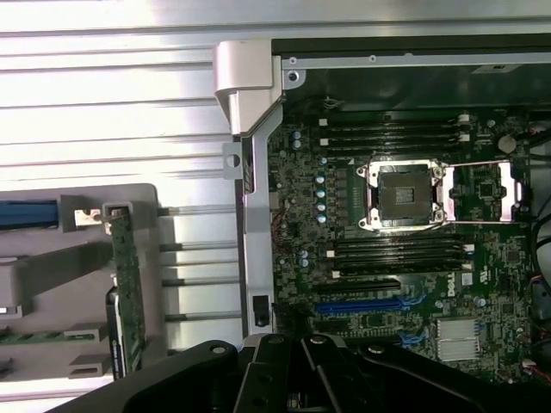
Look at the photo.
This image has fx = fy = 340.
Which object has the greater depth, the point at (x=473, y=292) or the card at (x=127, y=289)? The point at (x=473, y=292).
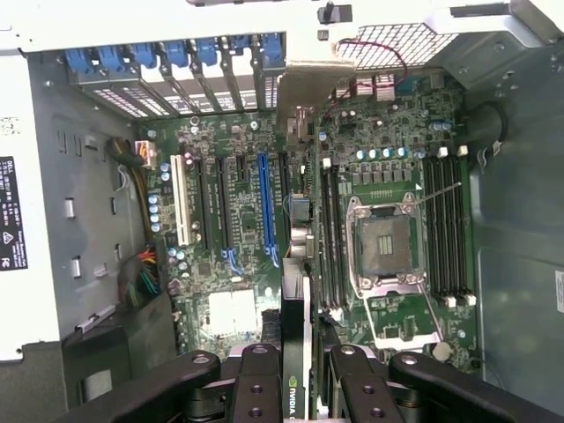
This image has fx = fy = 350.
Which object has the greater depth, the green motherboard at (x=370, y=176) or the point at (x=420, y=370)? The green motherboard at (x=370, y=176).
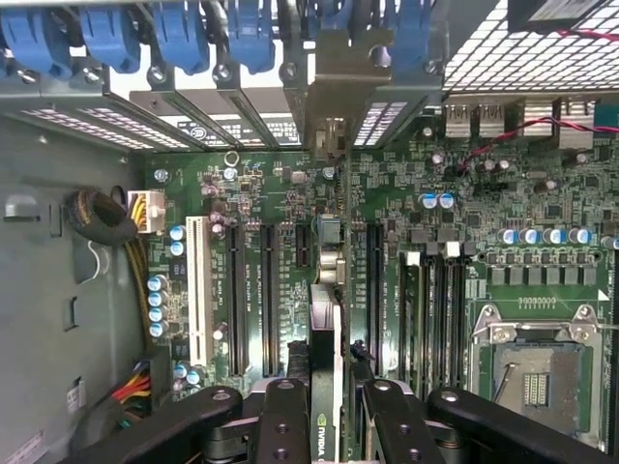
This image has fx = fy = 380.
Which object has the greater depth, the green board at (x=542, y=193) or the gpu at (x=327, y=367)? The green board.
